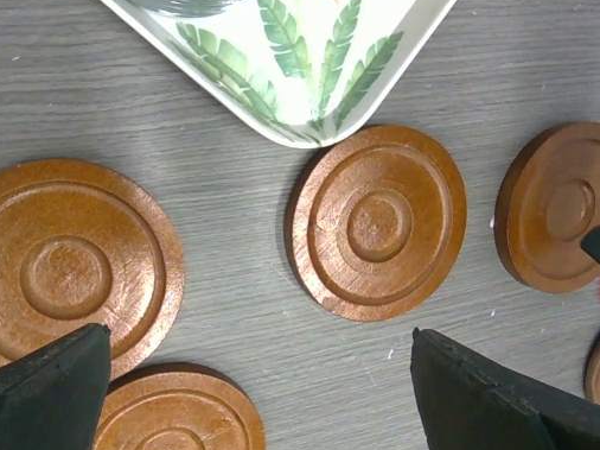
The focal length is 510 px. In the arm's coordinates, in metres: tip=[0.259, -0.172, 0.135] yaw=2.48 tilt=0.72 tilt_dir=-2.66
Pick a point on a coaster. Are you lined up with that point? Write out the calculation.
Coaster: pixel (59, 259)
Spot straight below the gripper: (186, 263)
Error right in the picture: about -0.058 m
Error up in the picture: about 0.006 m
Picture right, in the arm's axes = (cos(yaw), sin(yaw)) = (cos(2.48), sin(2.48)) = (-0.789, 0.614)
Picture up, in the arm's axes = (-sin(yaw), cos(yaw)) = (-0.614, -0.789)
Move = error right * picture right + error up * picture up = -0.058 * (-0.789, 0.614) + 0.006 * (-0.614, -0.789) = (0.042, -0.040) m
Target = tip + move = (0.259, -0.172) + (0.042, -0.040) = (0.301, -0.212) m
Length of the move = sqrt(0.042^2 + (-0.040)^2) = 0.058 m
Lined up (within 0.02 m)? 0.058 >= 0.02, so no
